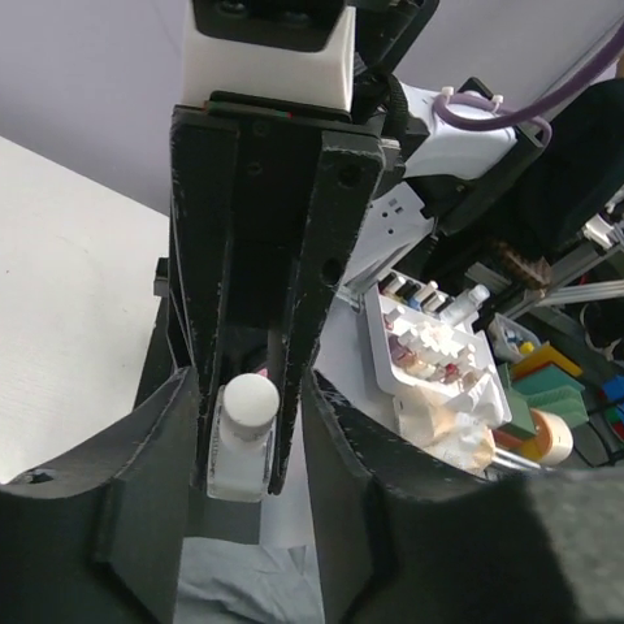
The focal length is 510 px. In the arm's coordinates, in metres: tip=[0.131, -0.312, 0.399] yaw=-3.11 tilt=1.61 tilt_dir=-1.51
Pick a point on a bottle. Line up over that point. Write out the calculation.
Bottle: pixel (248, 397)
Going straight down, the gripper lands at: (248, 378)
Error right in the image: about 0.000 m
Error up in the image: about -0.007 m
Image right, in the arm's axes = (cos(yaw), sin(yaw)) = (cos(-3.11), sin(-3.11)) = (-1.000, -0.032)
Image up, in the arm's axes = (-sin(yaw), cos(yaw)) = (0.032, -1.000)
Move = error right * image right + error up * image up = 0.000 * (-1.000, -0.032) + (-0.007) * (0.032, -1.000) = (0.000, 0.007) m
New position = tip + move = (0.131, -0.312) + (0.000, 0.007) = (0.131, -0.305) m
Distance to move = sqrt(0.000^2 + 0.007^2) = 0.007 m
Lined up already (within 0.02 m)? 0.007 < 0.02, so yes
